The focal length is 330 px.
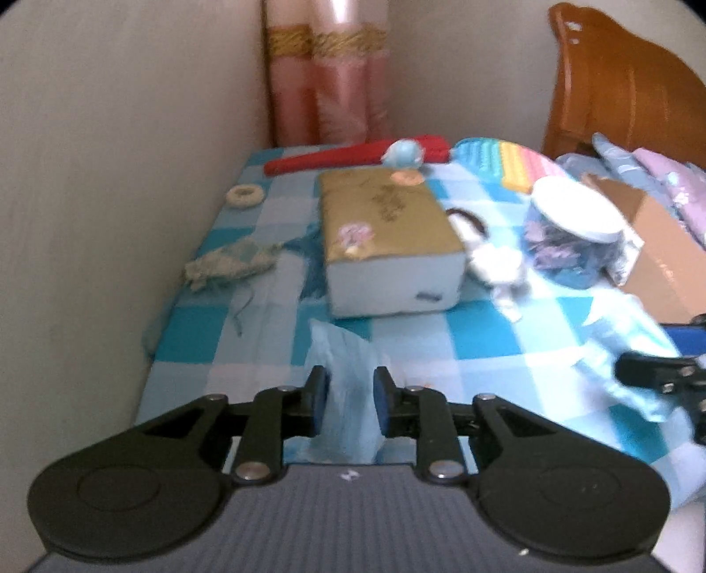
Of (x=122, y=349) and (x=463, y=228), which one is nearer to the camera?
(x=122, y=349)

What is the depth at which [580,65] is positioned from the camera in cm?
69.8

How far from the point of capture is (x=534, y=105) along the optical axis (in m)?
0.95

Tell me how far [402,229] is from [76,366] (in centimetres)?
21.5

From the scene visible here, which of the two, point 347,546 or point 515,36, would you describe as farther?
point 515,36

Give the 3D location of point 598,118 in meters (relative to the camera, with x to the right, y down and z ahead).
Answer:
(0.885, -0.627, 0.791)

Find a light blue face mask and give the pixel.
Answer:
[349, 353]

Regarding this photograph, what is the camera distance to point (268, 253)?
27.4 centimetres

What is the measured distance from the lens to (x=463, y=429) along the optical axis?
86mm

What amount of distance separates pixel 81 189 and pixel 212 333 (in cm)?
13.8

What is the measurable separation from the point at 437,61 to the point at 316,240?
993 millimetres

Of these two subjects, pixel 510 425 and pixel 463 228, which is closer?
pixel 510 425

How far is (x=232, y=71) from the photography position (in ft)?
1.13

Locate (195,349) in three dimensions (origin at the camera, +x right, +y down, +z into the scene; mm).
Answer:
(-110, 39, 214)

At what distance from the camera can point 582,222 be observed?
216 mm

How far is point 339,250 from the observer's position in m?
0.20

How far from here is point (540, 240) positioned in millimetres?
261

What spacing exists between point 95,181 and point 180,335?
12.9 cm
